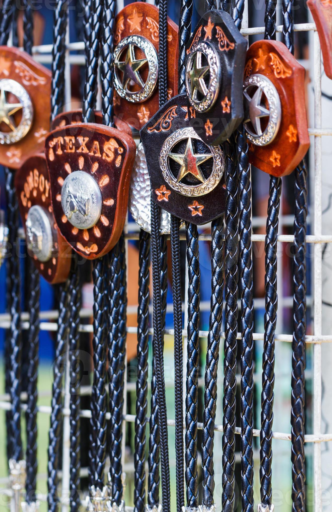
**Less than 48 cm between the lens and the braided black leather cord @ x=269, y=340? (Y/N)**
Y

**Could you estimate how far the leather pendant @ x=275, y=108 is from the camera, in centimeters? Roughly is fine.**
34 cm

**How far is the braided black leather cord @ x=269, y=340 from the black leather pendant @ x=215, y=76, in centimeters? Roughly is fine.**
13 cm

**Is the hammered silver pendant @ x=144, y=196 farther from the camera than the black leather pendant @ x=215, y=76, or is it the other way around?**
the hammered silver pendant

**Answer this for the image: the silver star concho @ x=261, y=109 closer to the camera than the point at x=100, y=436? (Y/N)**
Y

